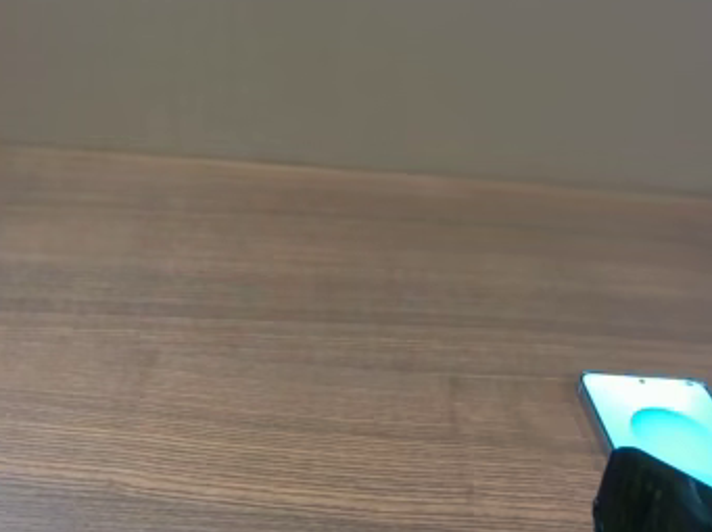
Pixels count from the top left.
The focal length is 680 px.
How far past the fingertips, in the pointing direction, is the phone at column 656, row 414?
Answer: Approximately 20.9 cm.
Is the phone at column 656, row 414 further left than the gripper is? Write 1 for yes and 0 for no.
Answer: 0
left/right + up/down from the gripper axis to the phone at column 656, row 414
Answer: Right by 20.2 cm, down by 16.3 cm.
